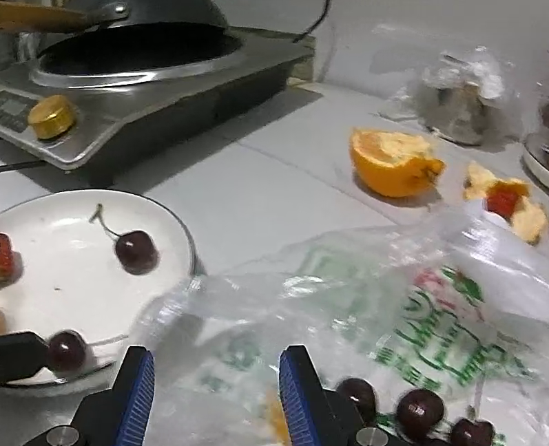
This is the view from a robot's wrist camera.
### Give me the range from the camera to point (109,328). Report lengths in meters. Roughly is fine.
Around 0.24 meters.

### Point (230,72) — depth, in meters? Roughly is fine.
Around 0.43 meters.

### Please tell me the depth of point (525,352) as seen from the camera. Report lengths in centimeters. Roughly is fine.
Around 22 centimeters.

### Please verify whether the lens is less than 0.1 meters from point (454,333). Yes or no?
No.

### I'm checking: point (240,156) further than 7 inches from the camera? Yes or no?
Yes.

